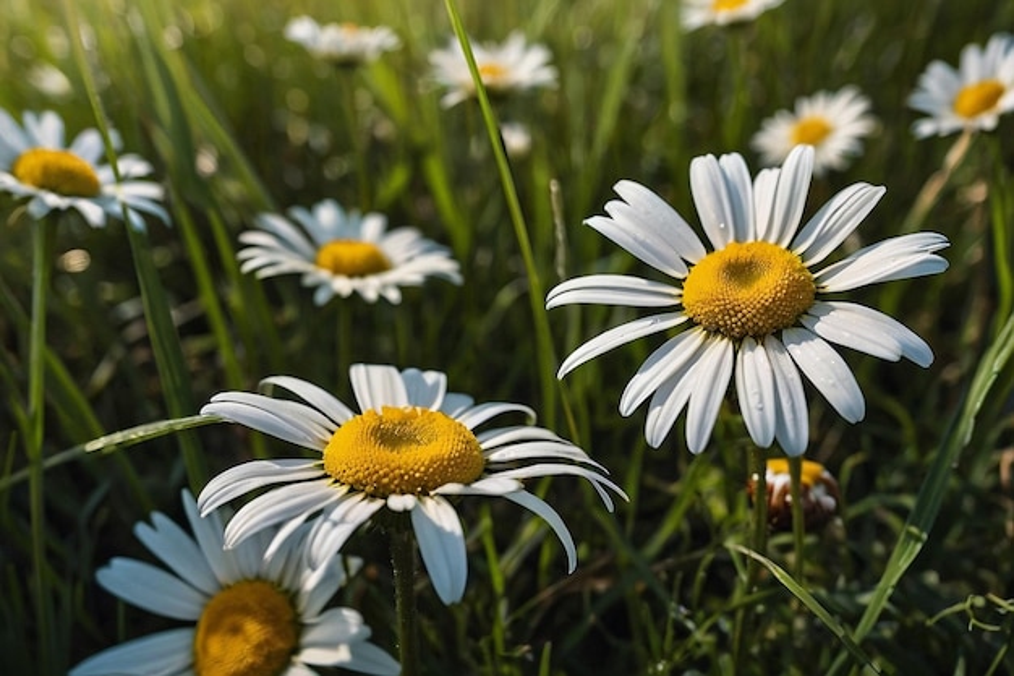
Find the depth of the point at (786,302).
Answer:
Around 19.6 cm.
Find the depth of the white petal at (613,292).
Answer:
Around 20.4 cm.
Find the depth of the yellow disc floret at (402,453).
Answer:
Around 19.0 cm.
Find the depth of the daisy at (389,464).
Answer:
Around 18.8 cm.
Find the depth of the point at (328,532).
Answer:
Around 18.0 cm.
Find the depth of the point at (762,260).
Answer:
Around 20.1 cm.
Please tell me the depth of the point at (800,234) as seen from the camera.
Answer:
Around 20.9 cm.
